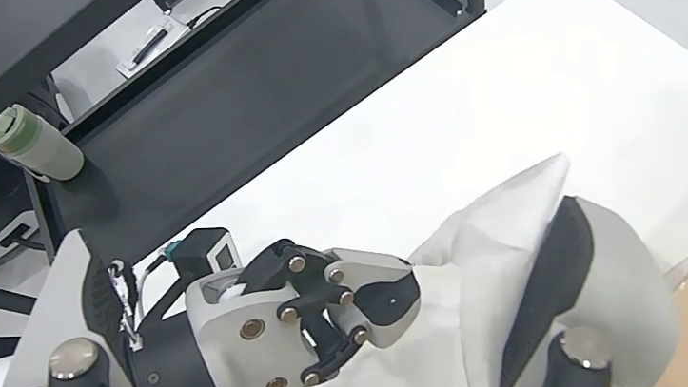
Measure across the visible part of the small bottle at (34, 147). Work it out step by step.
Real span ≈ 7.6 cm
Edges: (23, 166), (49, 123)
Span in the image = √((49 − 23)² + (166 − 123)²) = 50 px
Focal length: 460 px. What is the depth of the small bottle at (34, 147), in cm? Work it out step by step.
Distance from the camera = focal length × real span / span in the image = 460 × 7.6 / 50 = 69.9 cm
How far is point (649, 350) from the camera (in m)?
0.081
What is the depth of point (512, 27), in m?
0.428
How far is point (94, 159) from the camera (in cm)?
77.9
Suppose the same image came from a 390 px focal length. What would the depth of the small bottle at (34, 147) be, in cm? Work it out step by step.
Distance from the camera = focal length × real span / span in the image = 390 × 7.6 / 50 = 59.3 cm
